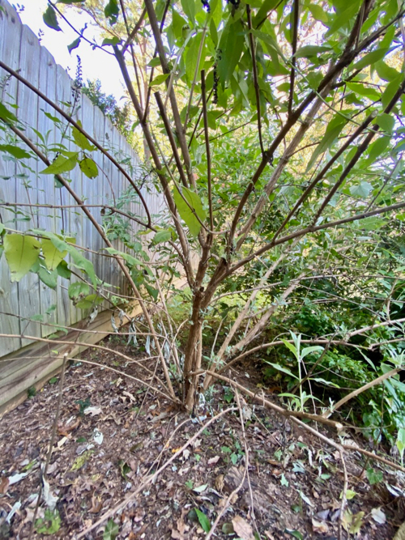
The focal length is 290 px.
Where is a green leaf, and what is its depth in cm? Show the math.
Pixel: (230, 50)
Edge pixels: (223, 82), (236, 21)
Span in pixels = sqrt((236 - 223)^2 + (82 - 21)^2) = 62 px
Actual span ≈ 13.8 cm
Distance = focal length * actual span / span in pixels = 290 * 13.8 / 62 = 64.5 cm
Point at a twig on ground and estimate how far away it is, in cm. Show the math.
Pixel: (361, 390)
Edge pixels: (322, 414), (402, 367)
Span in pixels = sqrt((402 - 322)^2 + (414 - 367)^2) = 93 px
Actual span ≈ 30.6 cm
Distance = focal length * actual span / span in pixels = 290 * 30.6 / 93 = 95.4 cm
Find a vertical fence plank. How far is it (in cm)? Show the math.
Pixel: (31, 176)
Edge pixels: (26, 344), (28, 28)
Span in pixels = sqrt((28 - 26)^2 + (344 - 28)^2) = 316 px
Actual span ≈ 171.1 cm
Distance = focal length * actual span / span in pixels = 290 * 171.1 / 316 = 157.0 cm
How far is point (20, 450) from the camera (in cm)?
135.2
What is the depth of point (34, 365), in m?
1.745
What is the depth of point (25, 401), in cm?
167.5
